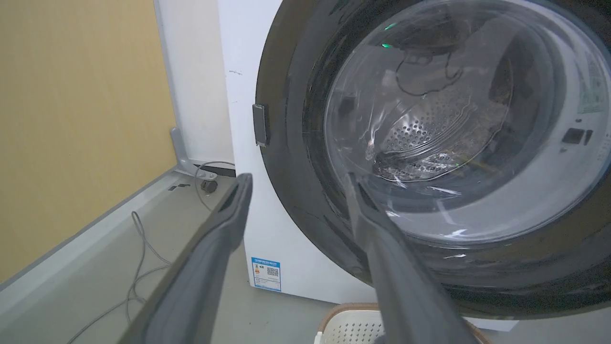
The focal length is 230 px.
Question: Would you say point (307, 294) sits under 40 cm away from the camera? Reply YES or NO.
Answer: NO.

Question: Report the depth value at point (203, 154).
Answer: 109.6 cm.

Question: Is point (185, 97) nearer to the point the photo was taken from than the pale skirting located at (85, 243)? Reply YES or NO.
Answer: NO.

